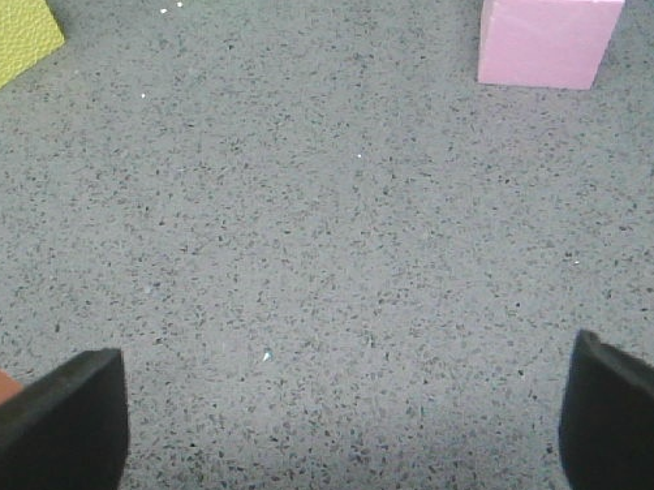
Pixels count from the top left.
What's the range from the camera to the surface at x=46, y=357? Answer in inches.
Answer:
Close to 11.5 inches.
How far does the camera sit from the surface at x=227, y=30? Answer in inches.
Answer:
I'd estimate 15.9 inches.
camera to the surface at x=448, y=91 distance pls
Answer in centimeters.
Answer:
Approximately 36.4 centimeters.
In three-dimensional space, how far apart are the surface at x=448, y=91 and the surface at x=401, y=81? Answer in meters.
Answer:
About 0.028 meters apart.
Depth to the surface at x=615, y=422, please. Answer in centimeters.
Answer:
Roughly 8.8 centimeters from the viewpoint.
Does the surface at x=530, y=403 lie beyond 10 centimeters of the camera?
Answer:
yes
